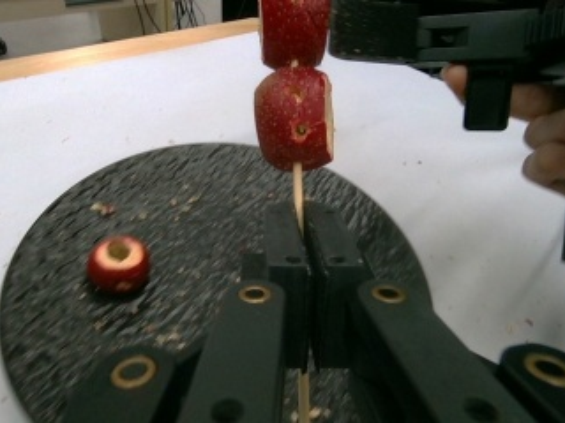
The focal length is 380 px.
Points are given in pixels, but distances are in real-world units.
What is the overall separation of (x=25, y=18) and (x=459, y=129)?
1332mm

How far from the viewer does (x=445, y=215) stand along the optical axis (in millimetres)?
288

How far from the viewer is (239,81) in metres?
0.399

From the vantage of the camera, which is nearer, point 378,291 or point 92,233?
point 378,291

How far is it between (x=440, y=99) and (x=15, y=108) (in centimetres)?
42.2

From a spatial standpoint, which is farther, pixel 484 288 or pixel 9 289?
pixel 484 288

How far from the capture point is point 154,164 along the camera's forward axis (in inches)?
9.72

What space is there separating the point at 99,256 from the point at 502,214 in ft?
0.924

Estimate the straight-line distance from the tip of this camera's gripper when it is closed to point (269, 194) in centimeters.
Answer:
14.2

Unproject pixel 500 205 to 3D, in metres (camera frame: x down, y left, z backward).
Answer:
(-0.005, -0.169, -0.306)

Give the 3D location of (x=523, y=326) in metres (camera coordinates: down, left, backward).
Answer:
(0.066, -0.136, -0.224)

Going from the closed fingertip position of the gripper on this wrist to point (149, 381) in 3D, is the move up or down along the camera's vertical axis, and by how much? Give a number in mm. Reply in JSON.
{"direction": "down", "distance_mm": 17}

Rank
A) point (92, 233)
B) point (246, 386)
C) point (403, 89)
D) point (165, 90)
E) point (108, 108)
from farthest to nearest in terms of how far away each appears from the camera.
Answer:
point (403, 89), point (165, 90), point (108, 108), point (92, 233), point (246, 386)

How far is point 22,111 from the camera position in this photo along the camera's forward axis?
0.987 ft

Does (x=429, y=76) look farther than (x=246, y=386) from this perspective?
Yes

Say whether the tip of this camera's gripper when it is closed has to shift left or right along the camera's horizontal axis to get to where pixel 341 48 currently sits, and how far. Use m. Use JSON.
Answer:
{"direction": "right", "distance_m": 0.022}

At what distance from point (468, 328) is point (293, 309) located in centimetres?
17.6

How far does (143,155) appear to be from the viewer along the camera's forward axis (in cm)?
24.7

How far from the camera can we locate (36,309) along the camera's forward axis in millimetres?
162

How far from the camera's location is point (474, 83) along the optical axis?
0.543 ft

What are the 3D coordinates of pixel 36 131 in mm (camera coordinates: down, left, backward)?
(-62, 191, -285)

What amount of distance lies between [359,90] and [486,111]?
27.3cm

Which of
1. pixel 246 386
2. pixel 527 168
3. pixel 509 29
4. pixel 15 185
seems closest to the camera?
pixel 246 386

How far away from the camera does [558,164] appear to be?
152 mm

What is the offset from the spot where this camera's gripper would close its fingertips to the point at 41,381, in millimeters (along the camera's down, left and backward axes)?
(58, 95, -26)

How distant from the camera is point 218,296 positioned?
0.195 m

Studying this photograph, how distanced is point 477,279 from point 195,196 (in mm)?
185
